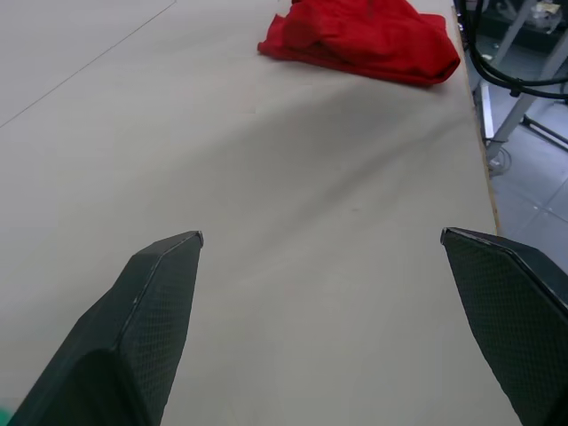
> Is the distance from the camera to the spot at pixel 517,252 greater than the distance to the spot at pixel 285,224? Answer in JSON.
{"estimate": false}
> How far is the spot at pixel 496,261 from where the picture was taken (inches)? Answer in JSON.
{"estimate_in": 3.0}
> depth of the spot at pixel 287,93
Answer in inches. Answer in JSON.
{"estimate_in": 13.1}
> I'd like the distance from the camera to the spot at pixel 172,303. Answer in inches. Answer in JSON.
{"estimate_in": 3.0}
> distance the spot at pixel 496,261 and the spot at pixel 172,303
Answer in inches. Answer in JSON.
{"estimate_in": 2.8}
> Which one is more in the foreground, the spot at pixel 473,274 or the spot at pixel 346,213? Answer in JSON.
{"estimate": "spot at pixel 473,274"}
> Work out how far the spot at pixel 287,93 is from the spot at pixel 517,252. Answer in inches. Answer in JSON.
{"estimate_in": 11.5}
